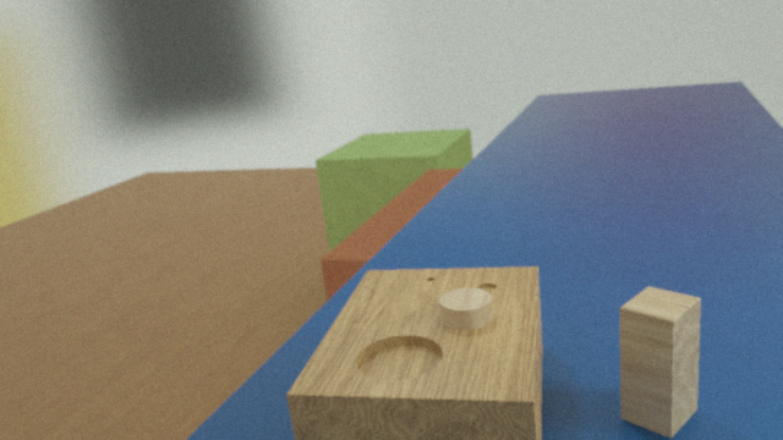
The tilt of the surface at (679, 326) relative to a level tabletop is 90 deg.
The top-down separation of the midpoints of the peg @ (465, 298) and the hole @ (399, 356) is 63 mm.
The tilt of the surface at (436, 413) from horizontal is 90 deg.
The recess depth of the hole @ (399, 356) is 8 mm.
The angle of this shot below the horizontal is 18 deg.
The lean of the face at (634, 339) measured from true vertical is 0 deg.
